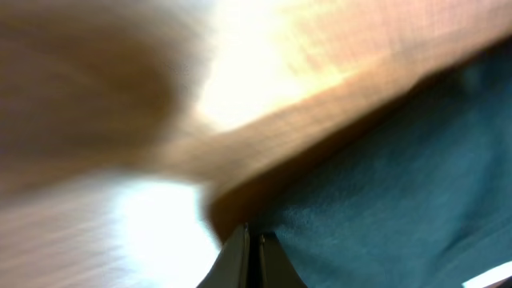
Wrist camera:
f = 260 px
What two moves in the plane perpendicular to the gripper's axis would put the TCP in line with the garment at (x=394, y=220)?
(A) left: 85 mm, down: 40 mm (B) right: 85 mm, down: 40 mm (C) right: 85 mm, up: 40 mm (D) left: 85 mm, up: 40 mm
B
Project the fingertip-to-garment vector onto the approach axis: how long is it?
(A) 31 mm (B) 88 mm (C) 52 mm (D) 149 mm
C
